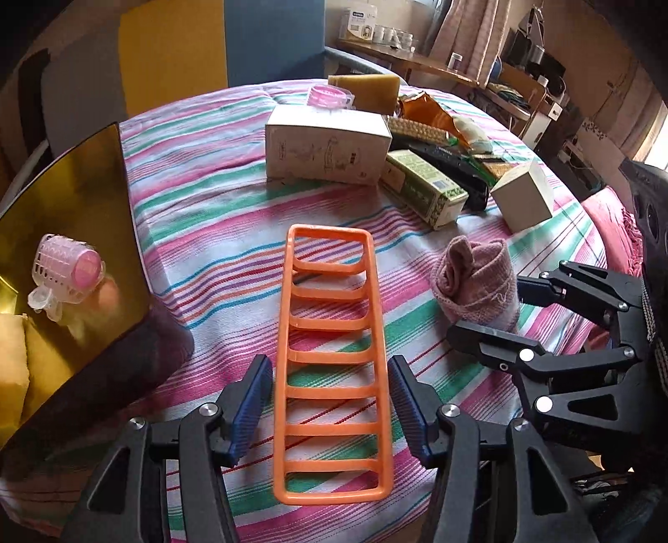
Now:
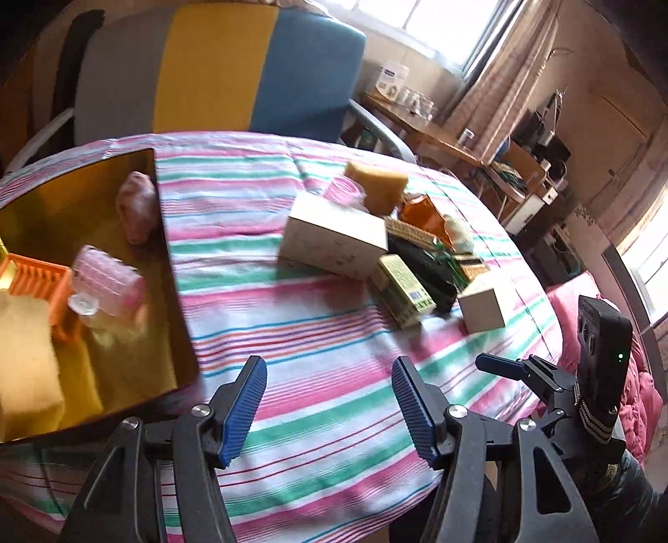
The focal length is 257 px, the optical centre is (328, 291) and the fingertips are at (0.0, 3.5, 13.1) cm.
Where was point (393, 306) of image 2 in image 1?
[417, 205]
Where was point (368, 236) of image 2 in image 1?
[365, 126]
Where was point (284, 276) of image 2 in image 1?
[277, 195]
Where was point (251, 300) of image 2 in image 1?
[241, 226]
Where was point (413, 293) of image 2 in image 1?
[437, 182]
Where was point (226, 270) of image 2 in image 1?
[208, 204]
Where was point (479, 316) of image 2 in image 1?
[519, 212]
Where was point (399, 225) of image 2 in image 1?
[403, 123]
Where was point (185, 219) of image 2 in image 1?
[161, 174]
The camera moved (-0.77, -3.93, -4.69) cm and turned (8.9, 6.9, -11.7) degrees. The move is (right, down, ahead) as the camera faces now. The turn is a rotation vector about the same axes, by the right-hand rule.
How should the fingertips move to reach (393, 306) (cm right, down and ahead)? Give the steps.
Match in image 1: (417, 205)
Lens distortion: too large to triangulate
Estimated depth ≈ 24.4 cm
Right of the camera = (x − centre x) × depth / focal length = (393 − 328) × 24.4 / 257 = 6.2 cm
Down from the camera = (y − centre y) × depth / focal length = (306 − 291) × 24.4 / 257 = 1.4 cm
From the fingertips = (right, down, depth) − fingertips = (6.2, 1.4, 24.4) − (0.0, 3.5, 13.1) = (6.2, -2.1, 11.3) cm
If I closed now, would that point be between the fingertips? no
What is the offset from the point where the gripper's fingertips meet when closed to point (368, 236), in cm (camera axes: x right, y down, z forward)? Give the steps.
Match in image 1: (365, 126)
Lens distortion: too large to triangulate
Estimated depth ≈ 22.8 cm
Right of the camera = (x − centre x) × depth / focal length = (368 − 328) × 22.8 / 257 = 3.5 cm
Down from the camera = (y − centre y) × depth / focal length = (236 − 291) × 22.8 / 257 = -4.9 cm
From the fingertips = (right, down, depth) − fingertips = (3.5, -4.9, 22.8) − (0.0, 3.5, 13.1) = (3.5, -8.4, 9.7) cm
If I closed now, would that point be between the fingertips? no
